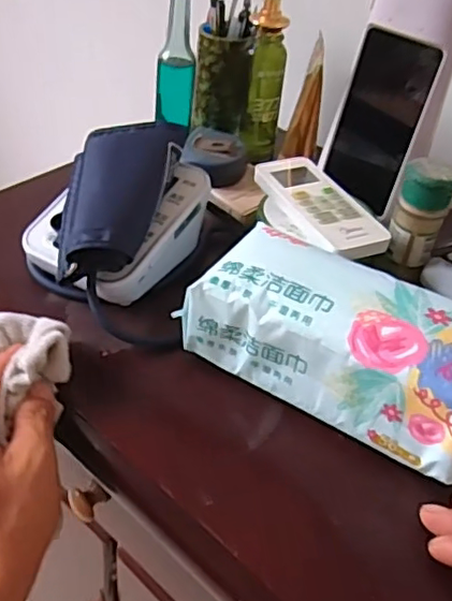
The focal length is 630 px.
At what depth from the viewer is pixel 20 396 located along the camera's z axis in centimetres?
39.9

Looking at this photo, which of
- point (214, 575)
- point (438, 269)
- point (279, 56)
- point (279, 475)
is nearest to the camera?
point (214, 575)

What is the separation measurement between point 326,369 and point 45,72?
3.023 ft

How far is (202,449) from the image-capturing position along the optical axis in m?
0.40

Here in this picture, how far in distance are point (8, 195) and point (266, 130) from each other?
272 mm

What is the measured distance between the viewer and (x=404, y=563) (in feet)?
1.18

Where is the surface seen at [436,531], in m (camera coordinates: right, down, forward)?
(0.118, 0.130, 0.364)

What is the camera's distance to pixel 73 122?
1.11 metres

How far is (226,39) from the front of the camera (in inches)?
24.06

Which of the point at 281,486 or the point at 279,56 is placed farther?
the point at 279,56

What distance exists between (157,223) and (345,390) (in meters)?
0.19

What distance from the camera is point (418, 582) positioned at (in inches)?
13.82

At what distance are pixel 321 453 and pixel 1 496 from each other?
19.4 cm

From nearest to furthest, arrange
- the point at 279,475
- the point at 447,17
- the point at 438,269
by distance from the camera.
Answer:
the point at 279,475
the point at 447,17
the point at 438,269

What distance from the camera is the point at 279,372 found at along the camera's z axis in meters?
0.42

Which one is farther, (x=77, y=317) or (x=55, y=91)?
(x=55, y=91)

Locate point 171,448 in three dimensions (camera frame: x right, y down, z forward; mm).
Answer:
(-35, 93, 400)

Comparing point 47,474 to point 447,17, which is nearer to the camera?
point 47,474

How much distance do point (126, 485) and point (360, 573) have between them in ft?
0.48

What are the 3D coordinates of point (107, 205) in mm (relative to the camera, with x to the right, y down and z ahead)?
(-84, -68, 440)

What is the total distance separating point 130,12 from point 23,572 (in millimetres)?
839

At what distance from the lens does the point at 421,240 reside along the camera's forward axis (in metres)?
0.50

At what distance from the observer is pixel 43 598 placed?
881 mm
